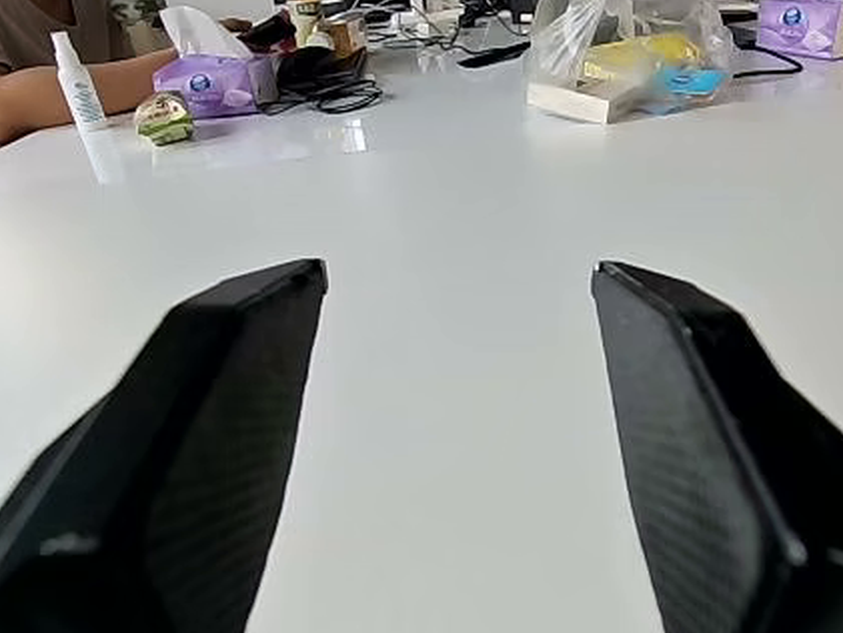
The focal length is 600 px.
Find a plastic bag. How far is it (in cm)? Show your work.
Pixel: (613, 23)
Endpoints: (537, 7), (732, 57)
Apparent span = √((732 - 537)² + (57 - 7)²) = 201 px
Physical span ≈ 19.5 cm
Depth = focal length · physical span / apparent span = 600 · 19.5 / 201 = 58.2 cm
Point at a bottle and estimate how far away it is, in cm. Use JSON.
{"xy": [75, 77], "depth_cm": 73.4}
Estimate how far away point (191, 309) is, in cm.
7.4
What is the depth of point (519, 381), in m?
0.246
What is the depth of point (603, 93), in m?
0.542
